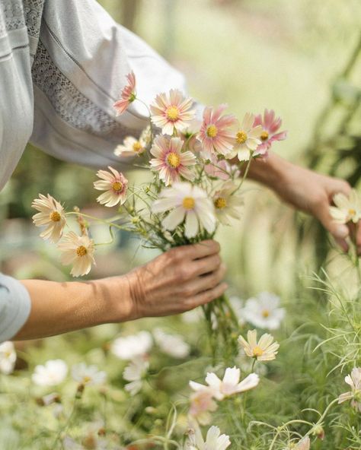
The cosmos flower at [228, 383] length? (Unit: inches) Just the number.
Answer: 2.7
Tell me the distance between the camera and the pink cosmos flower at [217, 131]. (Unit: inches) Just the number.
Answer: 40.2
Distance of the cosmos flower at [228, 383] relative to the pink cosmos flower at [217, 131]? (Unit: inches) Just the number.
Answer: 10.3
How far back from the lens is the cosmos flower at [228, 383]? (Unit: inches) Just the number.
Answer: 37.7
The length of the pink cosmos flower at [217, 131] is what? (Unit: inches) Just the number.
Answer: 2.1
